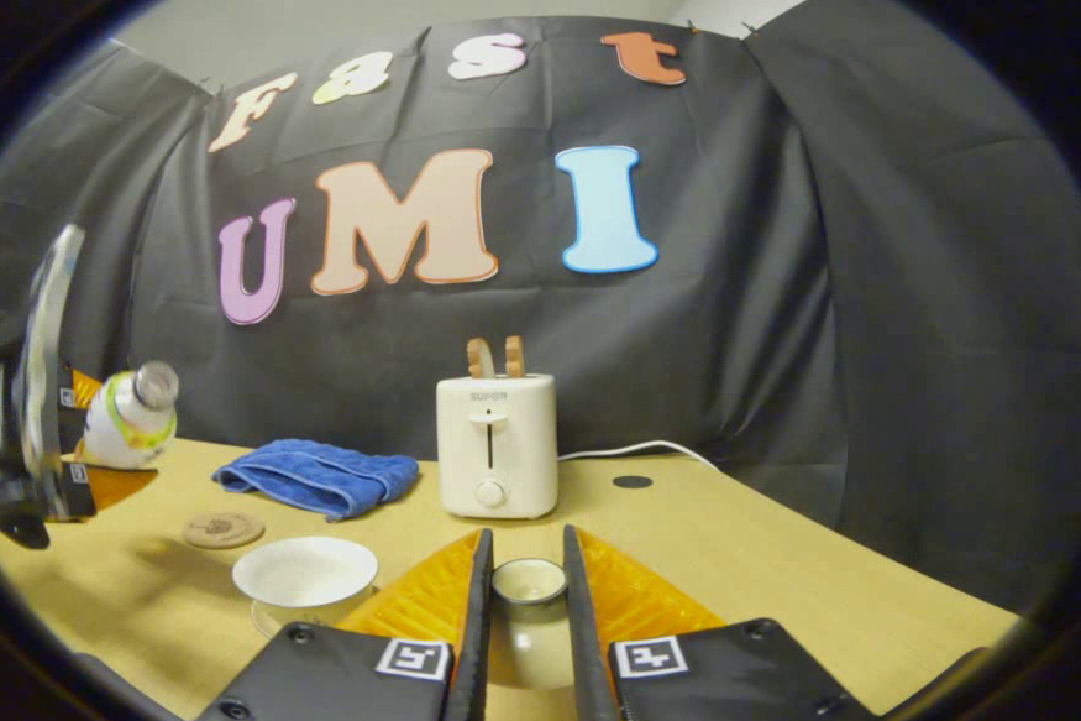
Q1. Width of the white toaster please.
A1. approximately 5.1 in

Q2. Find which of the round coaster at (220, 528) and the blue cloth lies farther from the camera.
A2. the blue cloth

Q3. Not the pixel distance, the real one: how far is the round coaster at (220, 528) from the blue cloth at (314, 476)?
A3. approximately 6.1 in

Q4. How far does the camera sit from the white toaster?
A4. approximately 16.0 in

